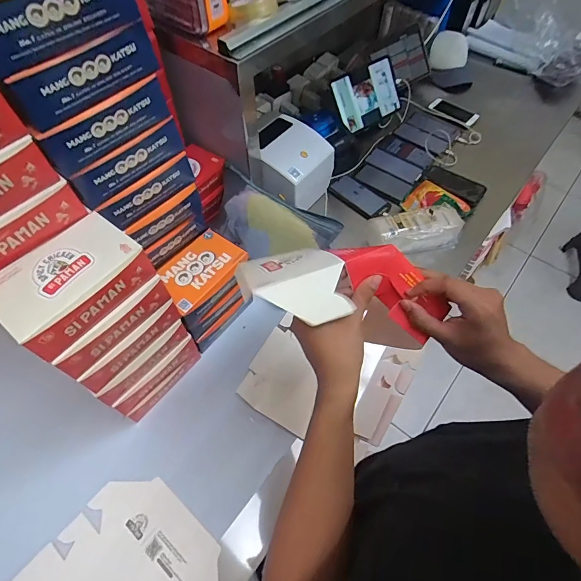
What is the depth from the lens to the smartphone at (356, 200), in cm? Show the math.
Opposite edges: (333, 182), (383, 214)
Real span across the view ≈ 16.4 cm
Apparent span = √((383 - 333)² + (214 - 182)²) = 59 px
Focal length ≈ 370 px
Distance = focal length × real span / apparent span = 370 × 16.4 / 59 = 102.8 cm
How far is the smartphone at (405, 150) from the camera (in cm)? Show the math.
Opposite edges: (382, 140), (431, 164)
Real span across the view ≈ 16.6 cm
Apparent span = √((431 - 382)² + (164 - 140)²) = 55 px
Distance = focal length × real span / apparent span = 370 × 16.6 / 55 = 111.7 cm
